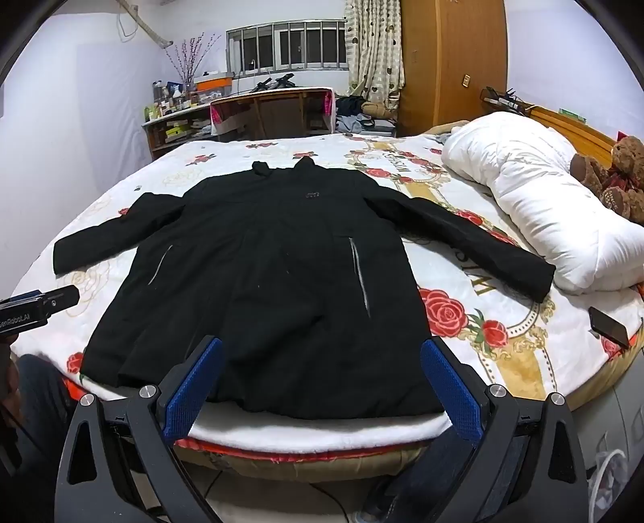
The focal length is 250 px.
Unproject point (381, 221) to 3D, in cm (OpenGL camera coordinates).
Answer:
(12.2, 9.7, -48.0)

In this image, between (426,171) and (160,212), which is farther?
(426,171)

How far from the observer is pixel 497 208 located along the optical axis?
653 millimetres

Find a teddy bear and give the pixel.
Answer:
(616, 177)

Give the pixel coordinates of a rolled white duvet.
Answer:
[535,201]

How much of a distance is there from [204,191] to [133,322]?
414 millimetres

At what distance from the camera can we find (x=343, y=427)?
0.224 meters

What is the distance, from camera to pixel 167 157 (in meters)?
0.994

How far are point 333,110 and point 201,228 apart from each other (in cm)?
124.0

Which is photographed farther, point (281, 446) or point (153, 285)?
point (153, 285)

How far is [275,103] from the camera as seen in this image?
5.256ft

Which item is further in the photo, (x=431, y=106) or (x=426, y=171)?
(x=431, y=106)

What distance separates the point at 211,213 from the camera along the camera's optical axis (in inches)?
19.24

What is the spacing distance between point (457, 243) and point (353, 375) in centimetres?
33.9

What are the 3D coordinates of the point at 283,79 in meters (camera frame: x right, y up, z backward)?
(-0.256, 1.334, -1.347)

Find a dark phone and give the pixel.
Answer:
(609, 326)

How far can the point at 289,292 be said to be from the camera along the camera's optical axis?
1.012ft

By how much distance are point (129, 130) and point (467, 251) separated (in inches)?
86.19

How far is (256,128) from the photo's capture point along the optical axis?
5.719 ft

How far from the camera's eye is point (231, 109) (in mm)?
1453
